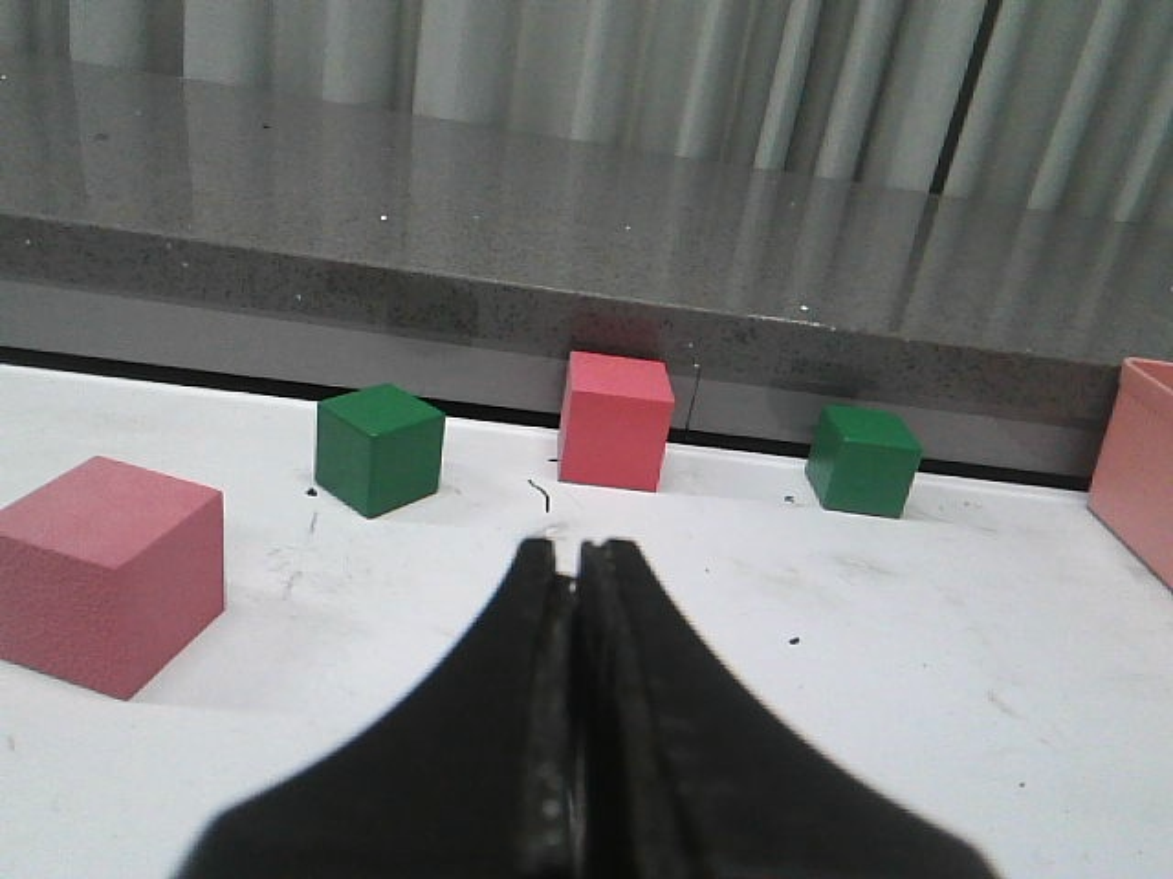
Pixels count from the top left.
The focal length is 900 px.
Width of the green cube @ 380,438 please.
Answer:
2.5 in
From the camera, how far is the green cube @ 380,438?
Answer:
17.5 in
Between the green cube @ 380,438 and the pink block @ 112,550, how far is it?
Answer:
5.8 in
